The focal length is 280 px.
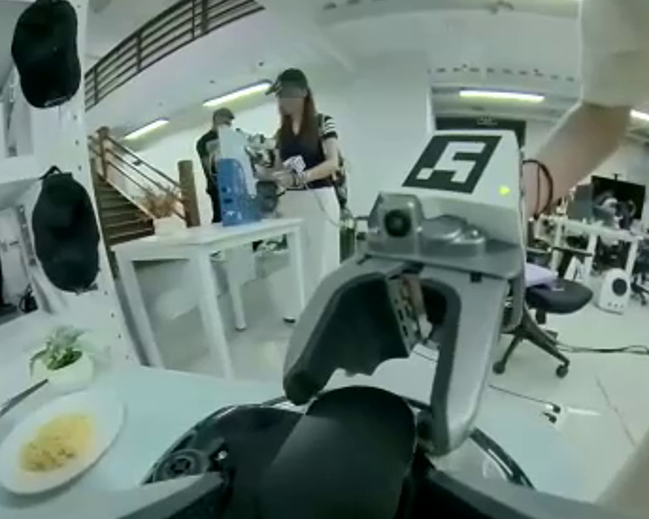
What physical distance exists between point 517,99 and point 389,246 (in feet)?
17.632

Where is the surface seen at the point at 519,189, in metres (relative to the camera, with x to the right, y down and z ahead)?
(0.103, -0.042, 0.140)

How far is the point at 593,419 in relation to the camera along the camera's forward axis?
0.866m

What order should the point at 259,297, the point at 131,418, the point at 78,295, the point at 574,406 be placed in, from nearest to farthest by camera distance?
1. the point at 131,418
2. the point at 78,295
3. the point at 574,406
4. the point at 259,297

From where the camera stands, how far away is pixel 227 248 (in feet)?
3.651

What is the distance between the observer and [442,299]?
15.2 cm

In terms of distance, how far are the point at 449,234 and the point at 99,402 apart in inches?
14.80

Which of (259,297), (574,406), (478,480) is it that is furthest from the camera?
(259,297)

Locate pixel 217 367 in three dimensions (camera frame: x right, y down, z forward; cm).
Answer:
(-45.4, 43.4, 109.7)

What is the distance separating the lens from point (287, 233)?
155.9 cm

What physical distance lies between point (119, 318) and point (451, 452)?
818mm

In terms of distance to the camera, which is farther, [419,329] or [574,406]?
[574,406]

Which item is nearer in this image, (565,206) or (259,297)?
(259,297)

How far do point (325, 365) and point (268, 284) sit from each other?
2198mm

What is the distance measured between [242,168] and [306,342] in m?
1.384

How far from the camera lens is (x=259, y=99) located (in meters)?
4.278

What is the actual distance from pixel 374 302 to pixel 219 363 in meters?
1.092

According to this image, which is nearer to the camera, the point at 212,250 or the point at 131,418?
the point at 131,418

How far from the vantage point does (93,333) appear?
579 millimetres

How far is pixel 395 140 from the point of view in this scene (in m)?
3.927

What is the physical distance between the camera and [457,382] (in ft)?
0.348

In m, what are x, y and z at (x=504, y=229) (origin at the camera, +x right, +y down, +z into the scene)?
(0.099, -0.021, 0.147)

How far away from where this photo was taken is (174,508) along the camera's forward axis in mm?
48
